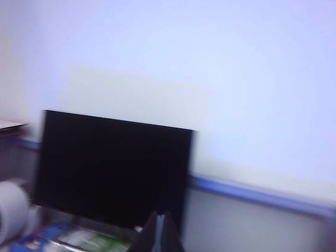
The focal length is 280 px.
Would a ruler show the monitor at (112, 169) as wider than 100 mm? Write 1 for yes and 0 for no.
1
